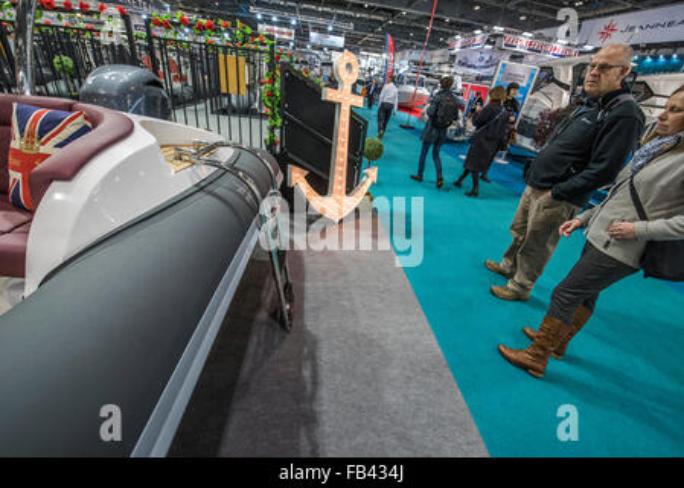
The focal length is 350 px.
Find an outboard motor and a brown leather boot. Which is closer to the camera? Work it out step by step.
Outboard motor: at (127, 90), depth: about 223.6 cm
Brown leather boot: at (538, 348), depth: about 199.7 cm
Depths: 199.7 < 223.6
Closer to the camera: brown leather boot
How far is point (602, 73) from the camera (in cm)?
183.7
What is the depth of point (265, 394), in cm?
173.0
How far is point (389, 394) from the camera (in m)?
1.804
